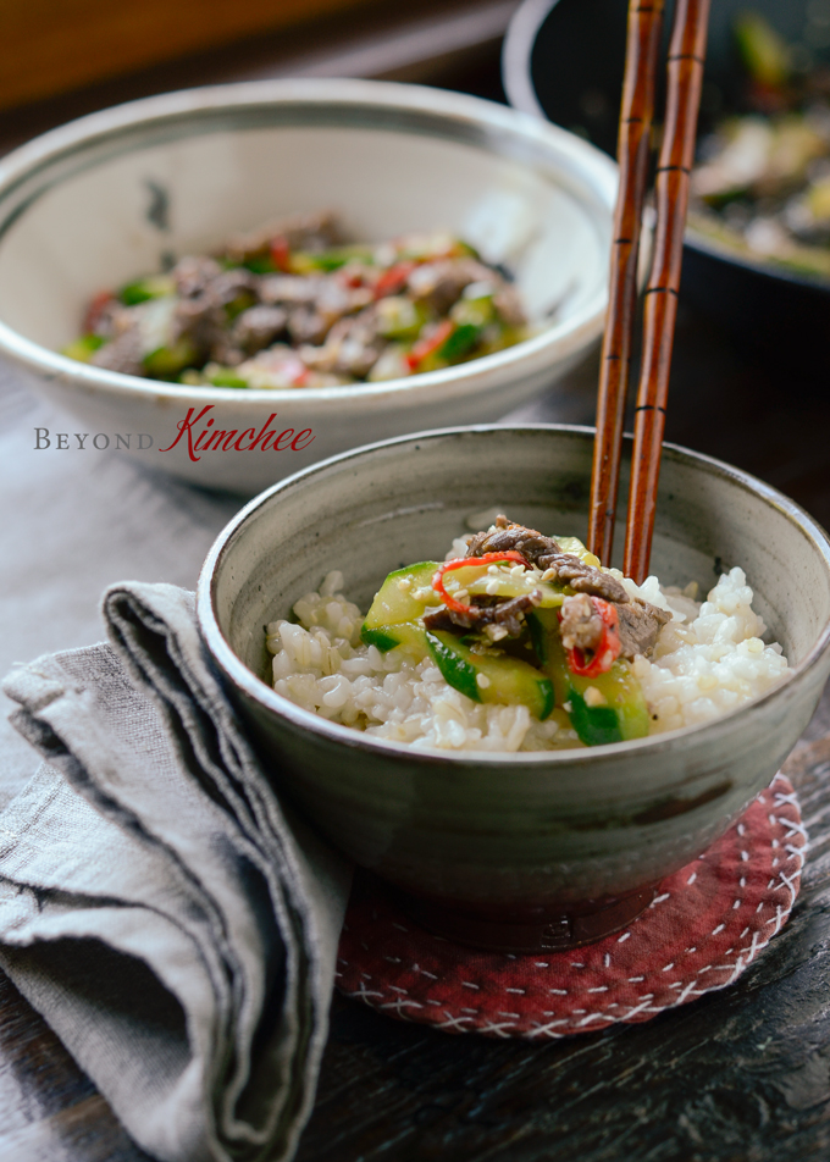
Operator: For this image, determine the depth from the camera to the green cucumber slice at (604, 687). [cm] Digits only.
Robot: 34.3
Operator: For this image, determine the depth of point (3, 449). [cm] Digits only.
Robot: 57.1
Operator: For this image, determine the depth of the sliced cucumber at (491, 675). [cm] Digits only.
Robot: 34.9
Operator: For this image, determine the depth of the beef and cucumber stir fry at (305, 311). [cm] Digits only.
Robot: 58.7
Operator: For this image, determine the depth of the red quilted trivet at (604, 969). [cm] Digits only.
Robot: 35.5
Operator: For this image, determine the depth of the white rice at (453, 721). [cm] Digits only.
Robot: 34.4
